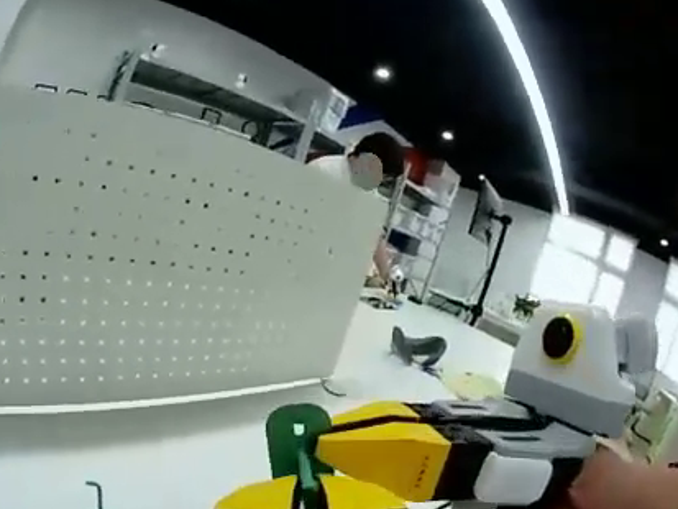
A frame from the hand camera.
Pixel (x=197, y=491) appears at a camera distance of 281 mm.
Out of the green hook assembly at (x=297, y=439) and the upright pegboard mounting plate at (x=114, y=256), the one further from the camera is the upright pegboard mounting plate.
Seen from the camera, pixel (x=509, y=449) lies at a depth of 107 mm.
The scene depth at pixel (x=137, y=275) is 349 mm.
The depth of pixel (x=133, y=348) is 364 mm.
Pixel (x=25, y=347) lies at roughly 256 mm from the camera.
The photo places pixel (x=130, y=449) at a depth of 298 mm.
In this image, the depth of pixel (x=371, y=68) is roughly 3407 mm.
